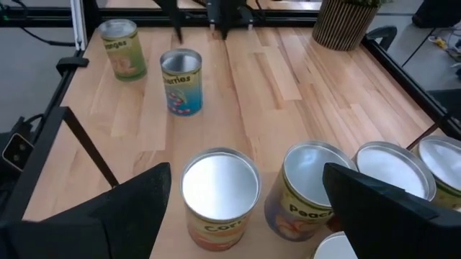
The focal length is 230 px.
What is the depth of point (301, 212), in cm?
21.0
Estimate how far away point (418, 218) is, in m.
0.060
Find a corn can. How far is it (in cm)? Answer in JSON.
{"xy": [437, 150], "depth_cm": 23.4}
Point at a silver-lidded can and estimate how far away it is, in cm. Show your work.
Position in the image: (180, 60)
Opposite edges: (180, 49), (182, 115)
Size in the image = sqrt((182 - 180)^2 + (115 - 49)^2) = 66 px
Physical size: about 11.3 cm
Distance from the camera = focal length * physical size / size in the image = 230 * 11.3 / 66 = 39.4 cm
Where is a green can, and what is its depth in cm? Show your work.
Position in the image: (117, 29)
Opposite edges: (108, 54), (140, 44)
Size in the image = sqrt((140 - 108)^2 + (54 - 44)^2) = 34 px
Physical size: about 6.2 cm
Distance from the camera = focal length * physical size / size in the image = 230 * 6.2 / 34 = 41.9 cm
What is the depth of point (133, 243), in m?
0.072
